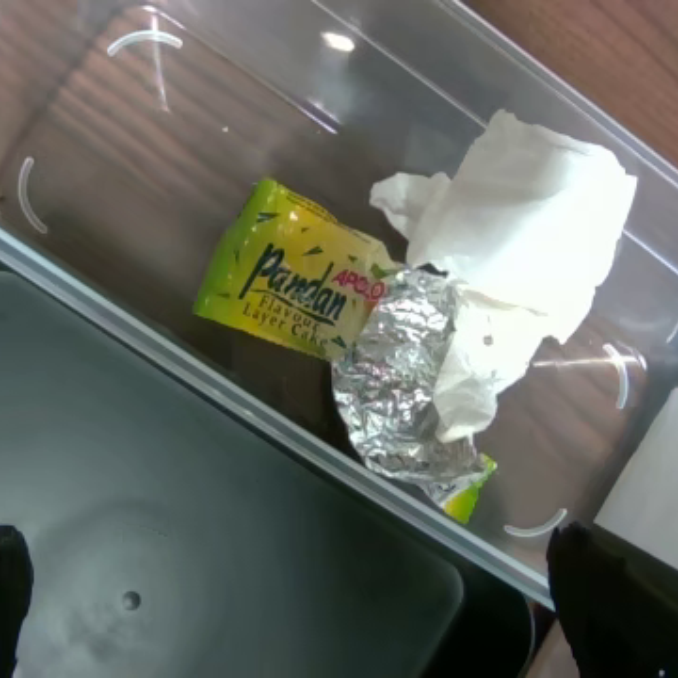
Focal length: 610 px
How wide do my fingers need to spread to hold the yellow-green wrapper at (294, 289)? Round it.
About 0.06 m.

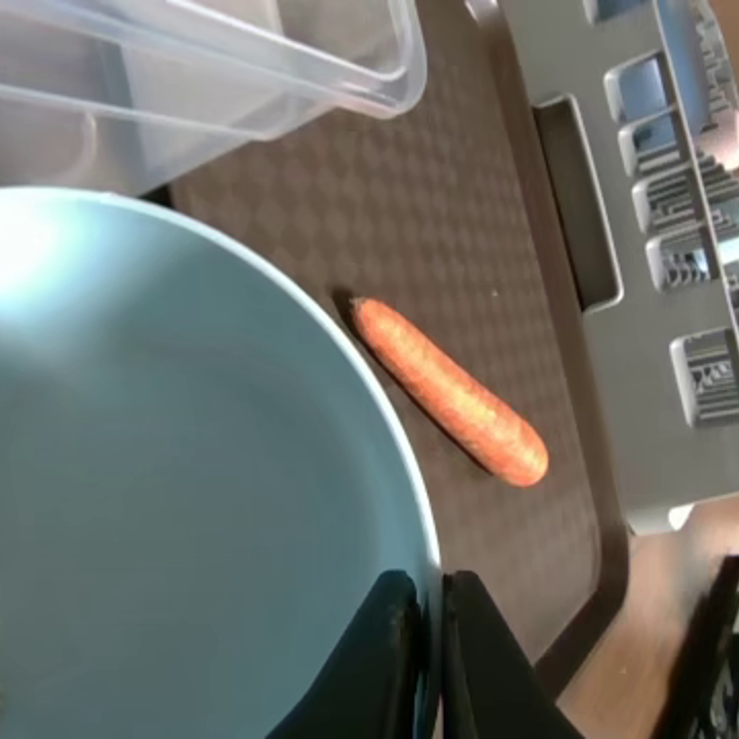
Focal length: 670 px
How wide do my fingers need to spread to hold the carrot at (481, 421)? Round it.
About 0.02 m.

